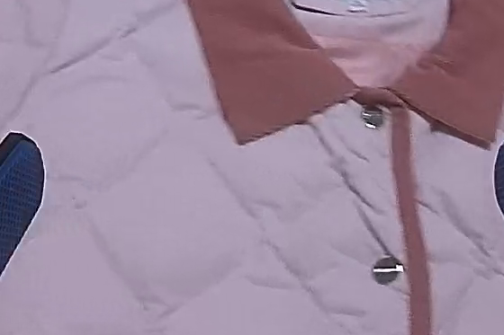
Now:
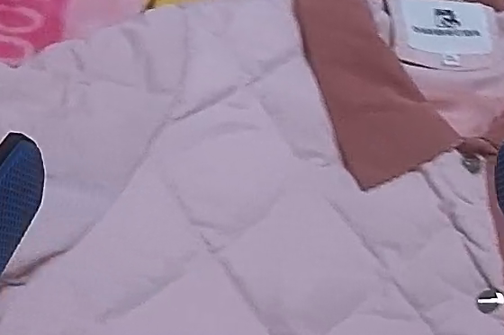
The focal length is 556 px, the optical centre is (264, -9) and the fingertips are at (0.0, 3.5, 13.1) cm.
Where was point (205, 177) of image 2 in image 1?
[74, 130]
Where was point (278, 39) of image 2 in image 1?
out of view
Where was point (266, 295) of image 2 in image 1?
[130, 254]
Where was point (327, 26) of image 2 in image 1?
out of view
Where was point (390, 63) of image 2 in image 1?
[278, 9]
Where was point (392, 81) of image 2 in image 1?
[280, 28]
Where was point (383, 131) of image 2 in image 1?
[268, 81]
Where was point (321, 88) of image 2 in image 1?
[202, 37]
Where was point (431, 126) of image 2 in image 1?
[323, 74]
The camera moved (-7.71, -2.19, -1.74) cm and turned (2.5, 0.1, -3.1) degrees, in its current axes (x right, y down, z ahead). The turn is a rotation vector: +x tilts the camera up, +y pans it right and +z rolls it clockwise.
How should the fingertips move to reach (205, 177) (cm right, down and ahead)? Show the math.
Match in image 1: (74, 130)
Lens distortion: too large to triangulate
Depth by eye: about 30.2 cm
Right of the camera: about -3.4 cm
Down from the camera: about 10.6 cm
Offset = (right, down, depth) - fingertips = (-3.4, 10.6, 30.2) - (0.0, 3.5, 13.1) = (-3.4, 7.1, 17.1) cm
Between the fingers? no
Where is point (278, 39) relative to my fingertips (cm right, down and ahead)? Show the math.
Match in image 1: out of view, so can't triangulate
Depth by eye: about 37.2 cm
Right of the camera = (x - centre x) * depth / focal length = (278 - 264) * 37.2 / 556 = 0.9 cm
Down from the camera = (y - centre y) * depth / focal length = (39 - (-9)) * 37.2 / 556 = 3.2 cm
Offset = (right, down, depth) - fingertips = (0.9, 3.2, 37.2) - (0.0, 3.5, 13.1) = (0.9, -0.3, 24.1) cm
Between the fingers? no
